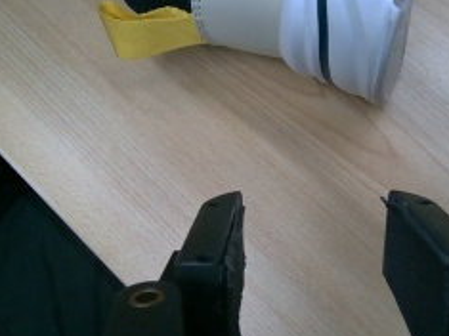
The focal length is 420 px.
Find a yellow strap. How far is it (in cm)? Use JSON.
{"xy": [157, 31], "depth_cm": 14.9}
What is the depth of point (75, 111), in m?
0.194
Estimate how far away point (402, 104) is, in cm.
17.5
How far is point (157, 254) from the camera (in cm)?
18.2
